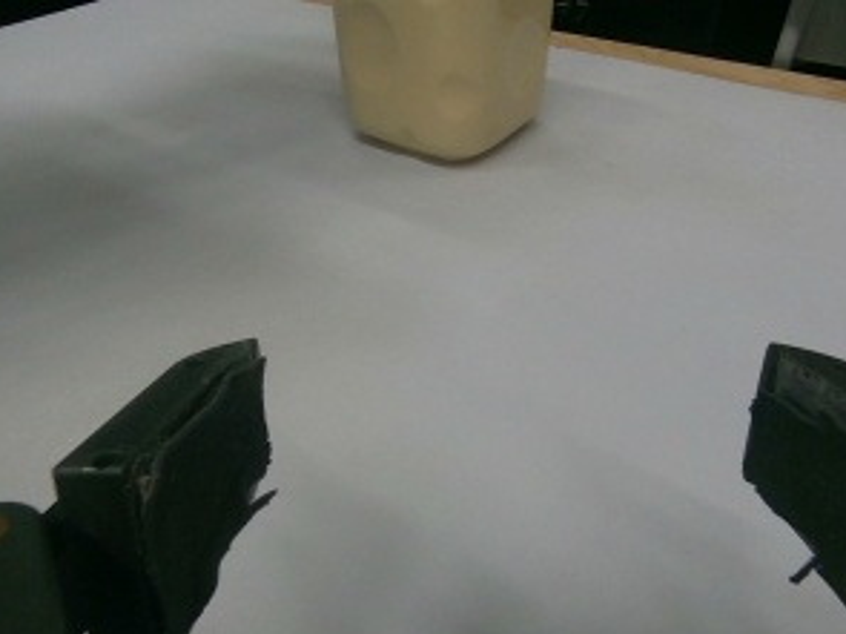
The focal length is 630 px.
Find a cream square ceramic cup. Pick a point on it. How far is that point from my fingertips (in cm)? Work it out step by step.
Where the fingertips would meet: at (492, 380), depth: about 11.2 cm
Cream square ceramic cup: at (443, 58), depth: about 25.9 cm
Forward = object depth - fingertip depth = 25.9 - 11.2 = 14.7 cm
Right of the fingertips: about -0.9 cm
Down from the fingertips: about -12.5 cm
Distance = sqrt(forward^2 + right^2 + down^2) = sqrt(14.7^2 + (-0.9)^2 + (-12.5)^2) = 19.3 cm
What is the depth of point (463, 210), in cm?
26.7
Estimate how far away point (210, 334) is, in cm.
21.3
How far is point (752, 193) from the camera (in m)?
0.273
